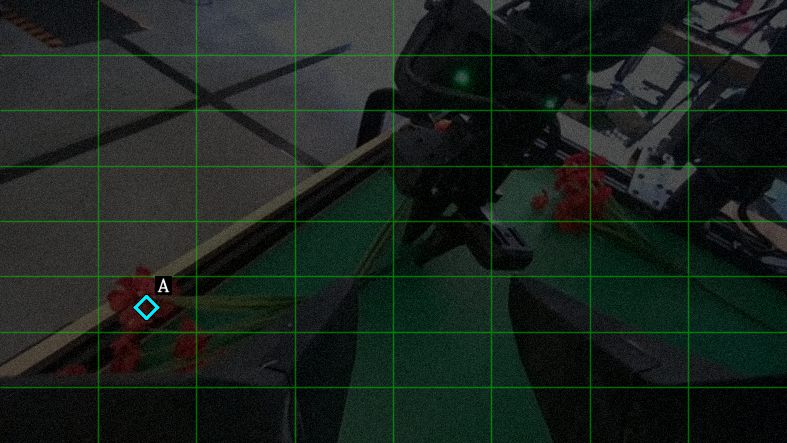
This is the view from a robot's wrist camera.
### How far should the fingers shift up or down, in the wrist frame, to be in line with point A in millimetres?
Down 100 millimeters

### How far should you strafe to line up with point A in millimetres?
Left 195 millimeters

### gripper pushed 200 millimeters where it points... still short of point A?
Nope

